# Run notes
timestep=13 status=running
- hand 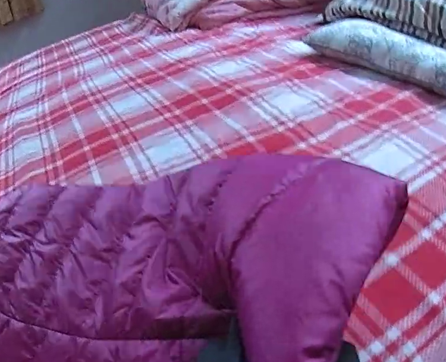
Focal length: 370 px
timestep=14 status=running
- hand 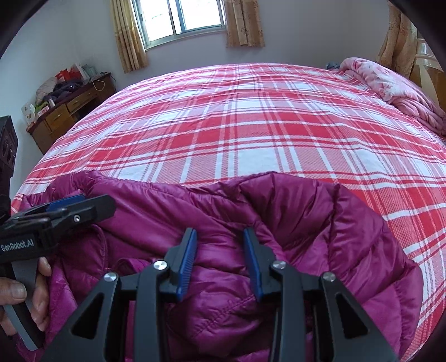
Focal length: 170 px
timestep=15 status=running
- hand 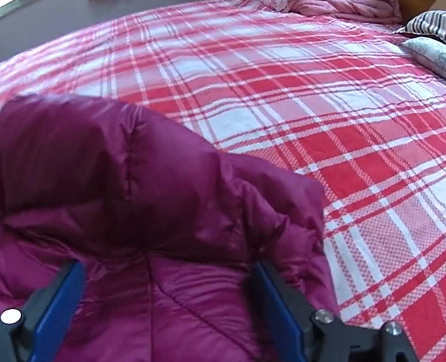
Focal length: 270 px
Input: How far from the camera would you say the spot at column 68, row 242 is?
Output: roughly 11.8 cm
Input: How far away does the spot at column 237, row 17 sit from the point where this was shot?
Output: roughly 59.1 cm
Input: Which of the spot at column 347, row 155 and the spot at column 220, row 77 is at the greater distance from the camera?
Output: the spot at column 220, row 77
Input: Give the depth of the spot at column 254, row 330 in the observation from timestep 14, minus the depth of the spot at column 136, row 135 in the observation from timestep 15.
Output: -4.8 cm
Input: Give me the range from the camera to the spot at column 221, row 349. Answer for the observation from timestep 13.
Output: roughly 9.0 cm
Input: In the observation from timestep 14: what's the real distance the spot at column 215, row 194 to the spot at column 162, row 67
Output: roughly 201.6 cm
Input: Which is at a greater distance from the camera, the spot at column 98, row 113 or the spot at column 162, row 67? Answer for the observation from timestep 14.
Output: the spot at column 162, row 67
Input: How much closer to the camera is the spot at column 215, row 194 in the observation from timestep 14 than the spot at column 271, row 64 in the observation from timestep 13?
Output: 39.8 cm
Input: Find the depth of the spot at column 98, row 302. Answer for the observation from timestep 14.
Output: roughly 4.8 cm
